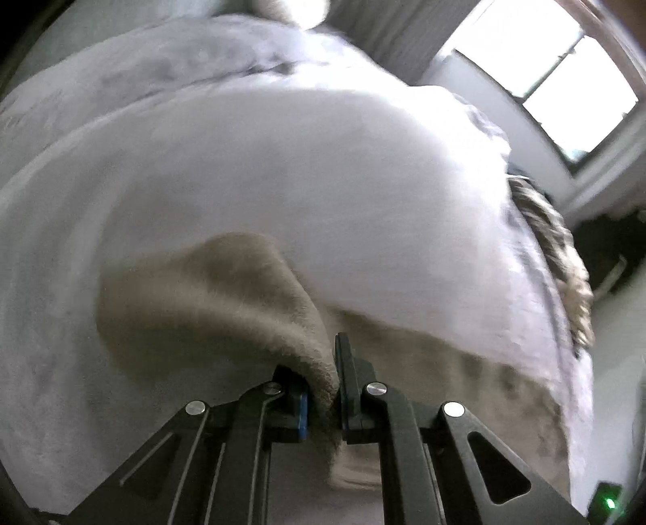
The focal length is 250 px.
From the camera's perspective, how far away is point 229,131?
0.180 m

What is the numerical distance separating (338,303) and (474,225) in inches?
9.43

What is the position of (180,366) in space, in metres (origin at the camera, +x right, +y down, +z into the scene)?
(-0.071, 0.045, 0.103)

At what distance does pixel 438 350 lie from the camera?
167 millimetres

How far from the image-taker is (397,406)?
6.5 cm

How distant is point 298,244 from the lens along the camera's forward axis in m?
0.156

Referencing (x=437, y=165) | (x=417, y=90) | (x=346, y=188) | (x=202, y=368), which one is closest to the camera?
(x=202, y=368)

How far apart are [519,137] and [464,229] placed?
5.233 feet

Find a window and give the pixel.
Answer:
[565, 77]

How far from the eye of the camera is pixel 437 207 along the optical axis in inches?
9.64

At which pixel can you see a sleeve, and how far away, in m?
[210, 299], 0.119 m

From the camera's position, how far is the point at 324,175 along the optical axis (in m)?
0.194

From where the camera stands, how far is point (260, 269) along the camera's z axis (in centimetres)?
13.2

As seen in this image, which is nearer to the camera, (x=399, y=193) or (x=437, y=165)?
(x=399, y=193)

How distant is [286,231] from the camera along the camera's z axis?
0.157 meters

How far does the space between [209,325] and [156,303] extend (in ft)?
0.110

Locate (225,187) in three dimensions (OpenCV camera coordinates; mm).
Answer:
(-67, -60, 154)

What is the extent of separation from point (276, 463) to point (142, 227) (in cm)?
15.7

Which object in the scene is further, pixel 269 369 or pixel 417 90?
pixel 417 90
